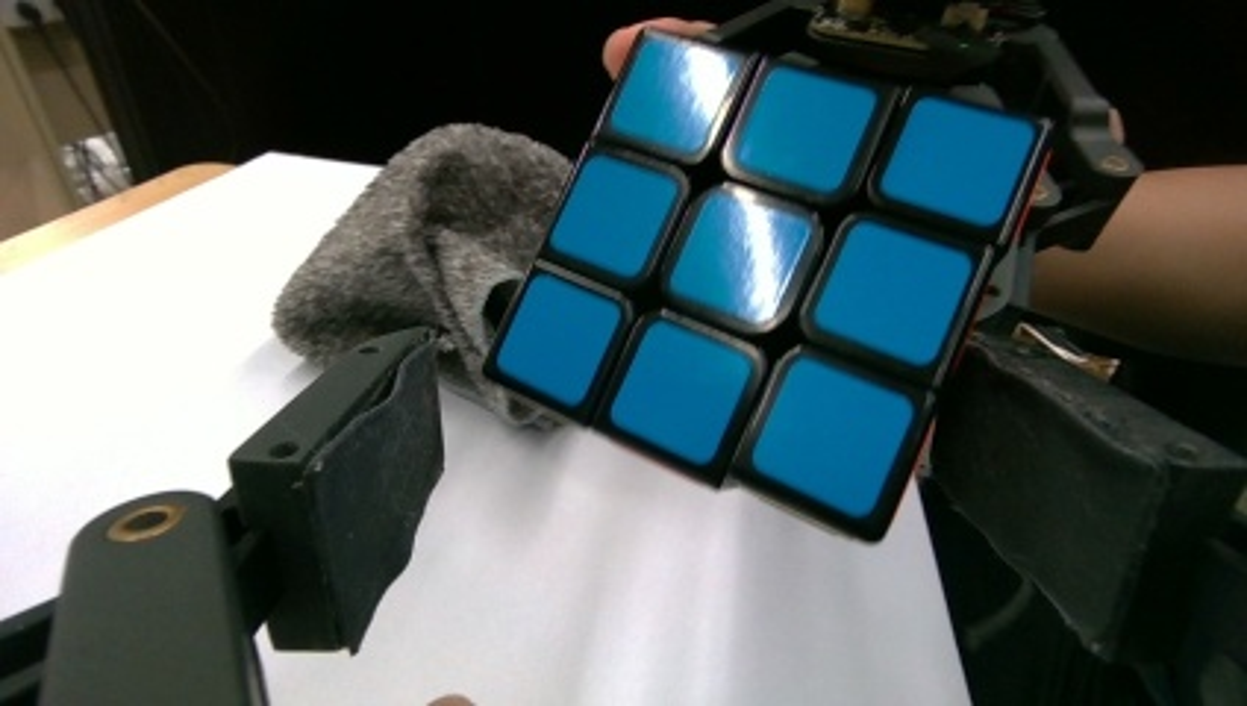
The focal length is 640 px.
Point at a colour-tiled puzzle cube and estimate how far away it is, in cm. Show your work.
Location: (739, 319)
Edges: (676, 466), (847, 76)
Apparent span = √((847 − 676)² + (466 − 76)²) = 426 px
Real span ≈ 6.3 cm
Depth = focal length × real span ÷ apparent span = 640 × 6.3 ÷ 426 = 9.5 cm
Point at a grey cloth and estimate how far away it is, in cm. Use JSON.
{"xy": [433, 239], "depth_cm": 27.0}
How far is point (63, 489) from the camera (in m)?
0.241
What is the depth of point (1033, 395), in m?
0.077
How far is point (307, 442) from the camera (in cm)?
7.3
